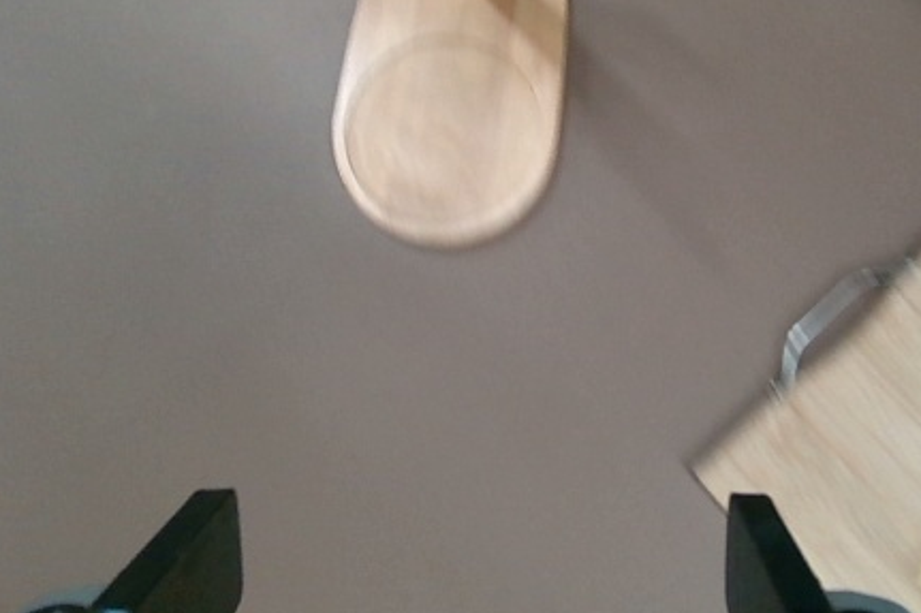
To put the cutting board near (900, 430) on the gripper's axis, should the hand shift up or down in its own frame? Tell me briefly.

The gripper should go down.

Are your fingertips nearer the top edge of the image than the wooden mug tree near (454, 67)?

No.

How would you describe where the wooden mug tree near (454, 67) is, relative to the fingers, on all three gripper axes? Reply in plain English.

4.0 cm to the left, 13.0 cm up and 36.1 cm forward in the hand's frame.

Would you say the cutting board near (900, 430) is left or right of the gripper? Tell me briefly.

That's right.

